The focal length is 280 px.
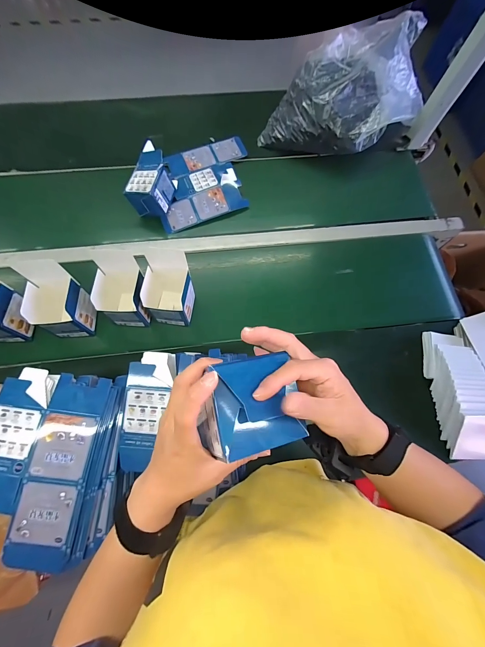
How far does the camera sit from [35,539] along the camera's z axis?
14.63 inches

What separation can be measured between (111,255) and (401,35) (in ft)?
2.936

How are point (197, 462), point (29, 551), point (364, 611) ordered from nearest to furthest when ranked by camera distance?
point (364, 611) < point (197, 462) < point (29, 551)

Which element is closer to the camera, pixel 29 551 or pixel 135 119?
pixel 29 551

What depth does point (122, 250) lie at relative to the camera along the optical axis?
0.691 m

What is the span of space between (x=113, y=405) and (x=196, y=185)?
1.900 feet

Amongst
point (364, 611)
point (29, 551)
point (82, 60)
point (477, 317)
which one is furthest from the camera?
point (82, 60)

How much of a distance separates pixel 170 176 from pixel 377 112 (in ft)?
1.772

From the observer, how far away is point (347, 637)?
0.163m

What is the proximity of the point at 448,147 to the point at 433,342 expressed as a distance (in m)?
1.614

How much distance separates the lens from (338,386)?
0.822 ft

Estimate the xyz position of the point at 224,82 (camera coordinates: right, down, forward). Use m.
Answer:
(-0.124, -1.617, 1.817)

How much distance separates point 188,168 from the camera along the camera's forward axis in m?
0.751

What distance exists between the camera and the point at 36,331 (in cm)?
61.4

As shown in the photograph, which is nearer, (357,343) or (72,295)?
(72,295)

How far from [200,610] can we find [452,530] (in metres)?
0.235

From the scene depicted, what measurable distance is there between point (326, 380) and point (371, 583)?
0.442ft

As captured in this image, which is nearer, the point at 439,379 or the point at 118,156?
the point at 439,379

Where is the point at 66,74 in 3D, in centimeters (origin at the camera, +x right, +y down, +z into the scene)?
(-113.4, -160.1, 172.4)

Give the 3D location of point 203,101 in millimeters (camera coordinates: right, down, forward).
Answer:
(-120, -687, 838)

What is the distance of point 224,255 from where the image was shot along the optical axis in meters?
0.705

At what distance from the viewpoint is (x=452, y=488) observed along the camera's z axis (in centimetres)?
28.3

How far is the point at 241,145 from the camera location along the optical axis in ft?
2.532
